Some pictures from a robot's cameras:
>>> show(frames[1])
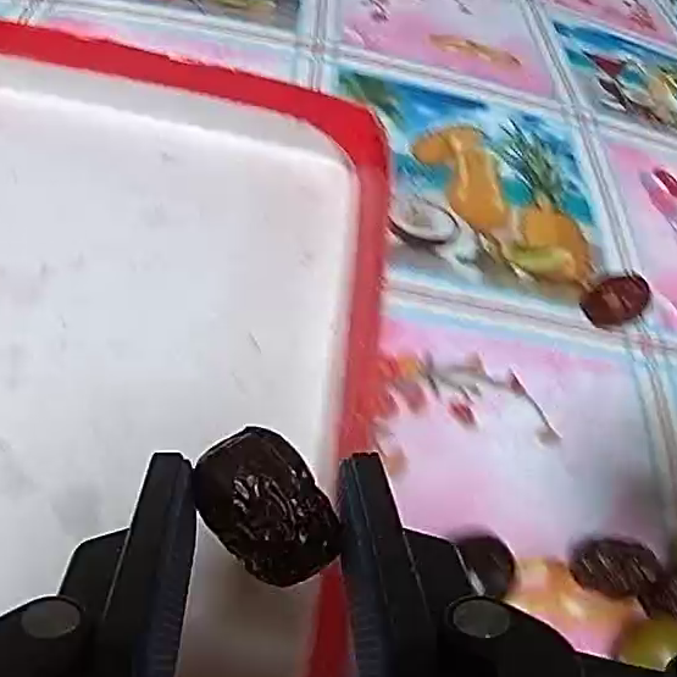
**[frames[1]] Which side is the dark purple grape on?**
right

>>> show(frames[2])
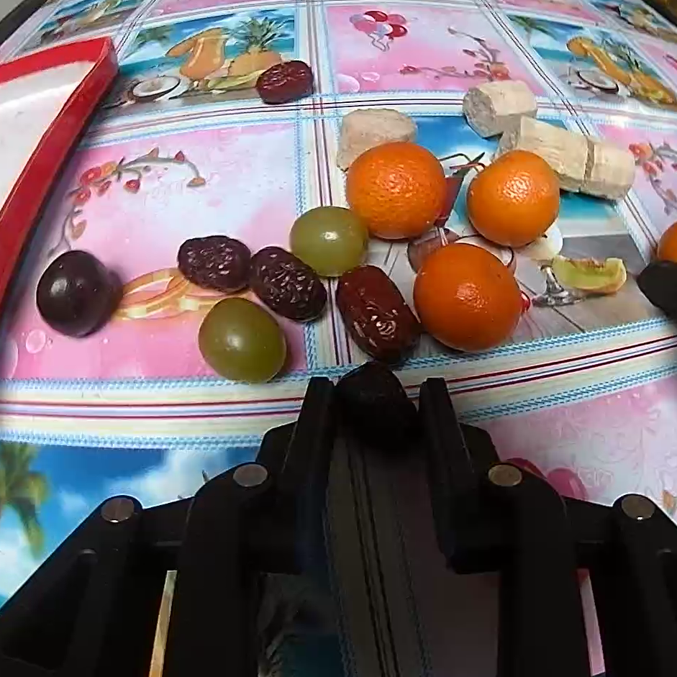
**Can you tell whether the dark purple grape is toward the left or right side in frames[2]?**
left

